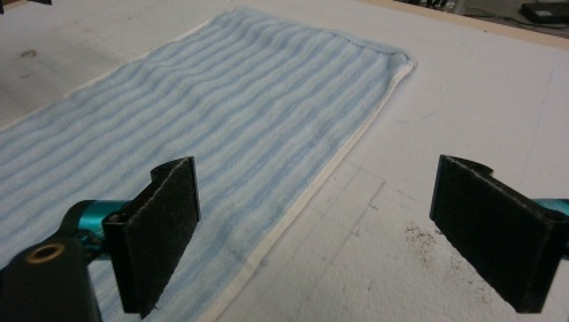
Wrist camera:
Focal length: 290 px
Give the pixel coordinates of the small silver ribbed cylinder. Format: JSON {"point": null}
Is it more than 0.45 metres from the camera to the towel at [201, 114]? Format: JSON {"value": false}
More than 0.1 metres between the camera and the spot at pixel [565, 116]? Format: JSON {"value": true}
